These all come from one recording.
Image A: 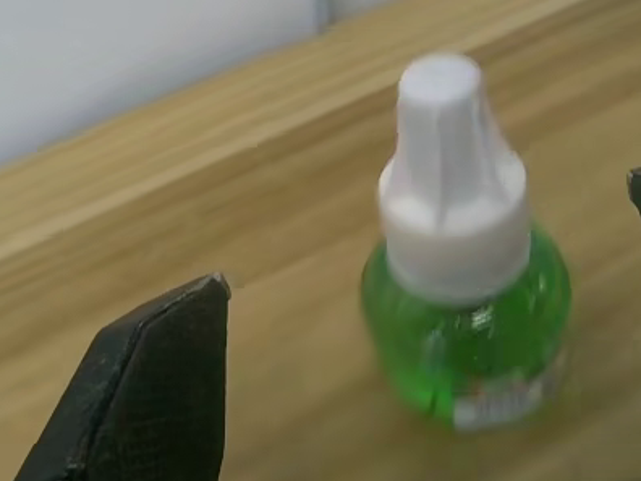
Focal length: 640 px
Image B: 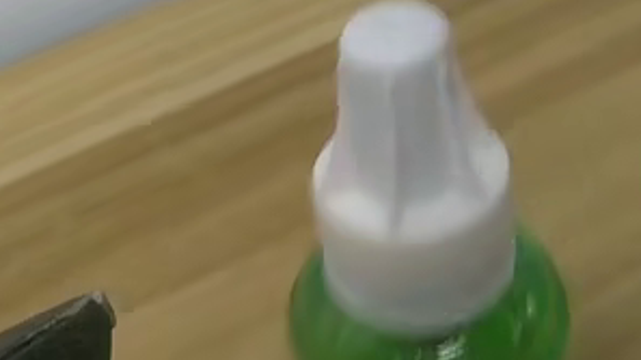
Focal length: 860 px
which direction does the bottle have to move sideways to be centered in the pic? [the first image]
left
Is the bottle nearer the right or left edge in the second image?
right
